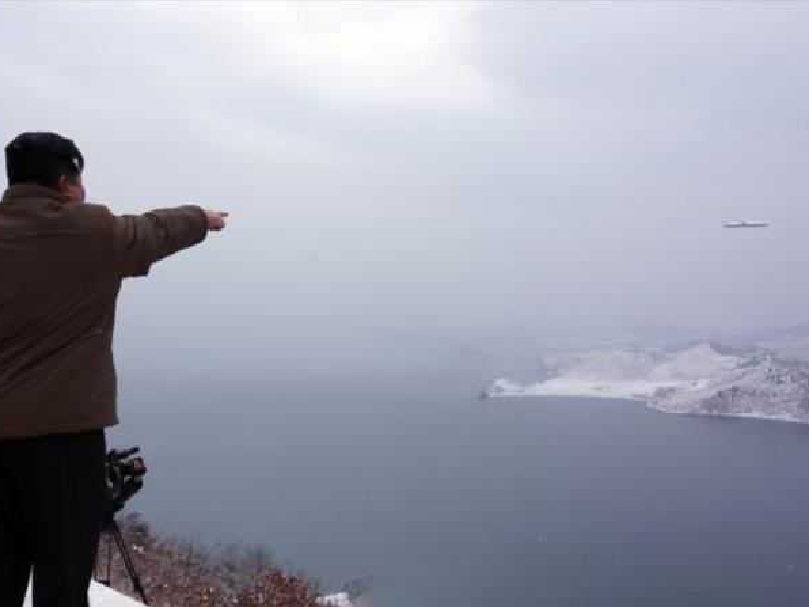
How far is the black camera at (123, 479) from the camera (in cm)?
408.2
